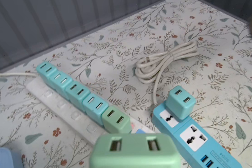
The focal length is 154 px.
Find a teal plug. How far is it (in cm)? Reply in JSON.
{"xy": [180, 103], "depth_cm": 23.9}
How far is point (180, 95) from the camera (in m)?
0.246
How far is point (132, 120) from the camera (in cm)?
27.7
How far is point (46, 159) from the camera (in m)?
0.274
